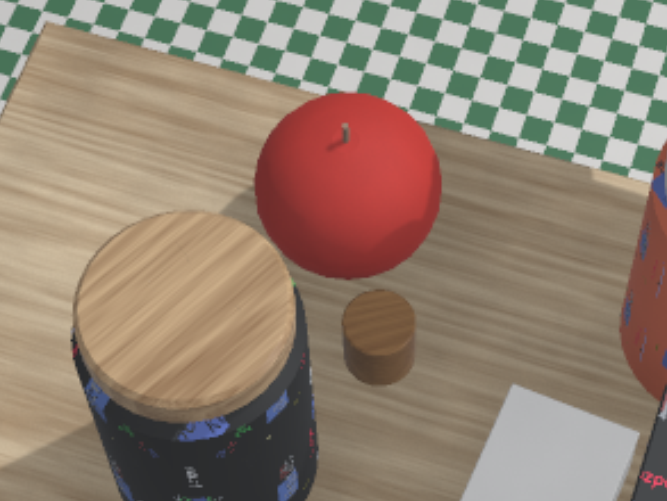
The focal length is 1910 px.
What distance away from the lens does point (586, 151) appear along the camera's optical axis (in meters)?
1.639

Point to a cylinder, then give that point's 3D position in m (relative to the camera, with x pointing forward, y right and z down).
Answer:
(379, 338), at (0.718, 0.017, 0.033)

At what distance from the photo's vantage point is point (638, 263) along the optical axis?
2.254ft

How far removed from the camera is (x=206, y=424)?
609 mm

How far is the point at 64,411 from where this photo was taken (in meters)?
0.739

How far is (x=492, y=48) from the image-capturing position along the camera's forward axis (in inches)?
66.62

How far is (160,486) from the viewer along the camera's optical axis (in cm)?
65.1
